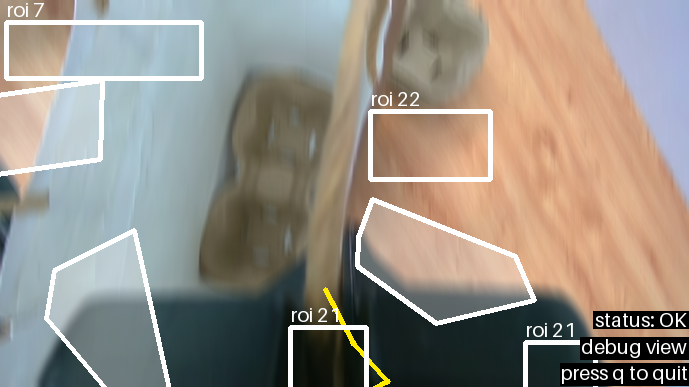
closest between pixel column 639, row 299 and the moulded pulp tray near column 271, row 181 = The moulded pulp tray near column 271, row 181
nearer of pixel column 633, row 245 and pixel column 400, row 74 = Pixel column 400, row 74
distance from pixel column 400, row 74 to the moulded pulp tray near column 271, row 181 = 165 mm
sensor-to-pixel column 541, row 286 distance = 440 mm
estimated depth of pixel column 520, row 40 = 447 mm
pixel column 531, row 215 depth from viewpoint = 441 mm
